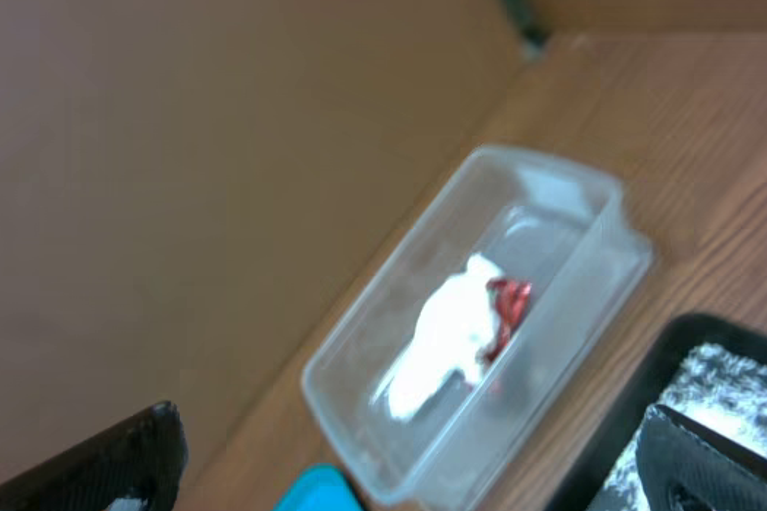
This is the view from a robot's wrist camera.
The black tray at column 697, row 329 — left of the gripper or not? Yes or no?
No.
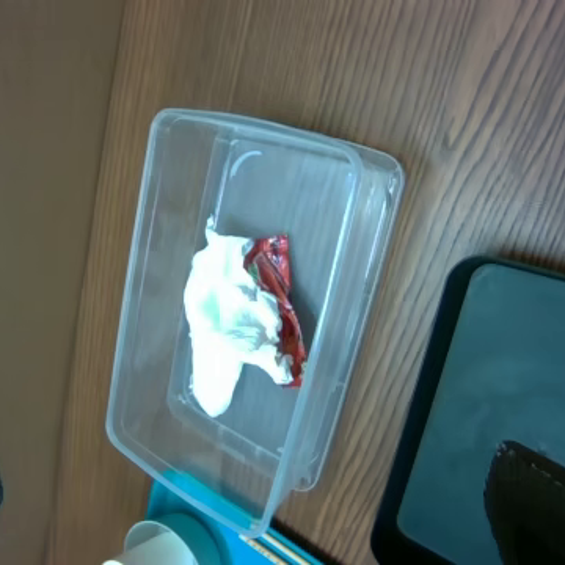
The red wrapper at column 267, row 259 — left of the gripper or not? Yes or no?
No.
